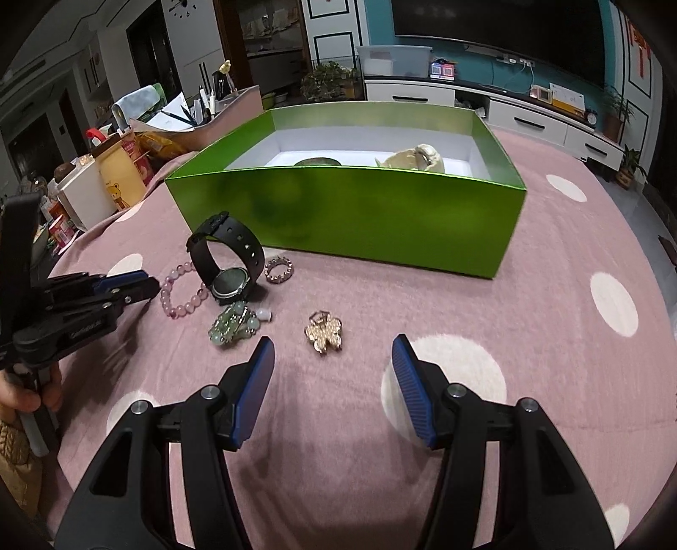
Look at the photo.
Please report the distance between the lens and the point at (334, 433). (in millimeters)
114 mm.
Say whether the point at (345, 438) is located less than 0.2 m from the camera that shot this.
Yes.
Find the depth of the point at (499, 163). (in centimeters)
15.2 cm.
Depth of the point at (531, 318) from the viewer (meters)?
0.137 m.
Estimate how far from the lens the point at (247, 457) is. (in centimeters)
10.7 cm.
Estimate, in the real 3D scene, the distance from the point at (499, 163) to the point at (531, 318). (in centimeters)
11.3 cm.
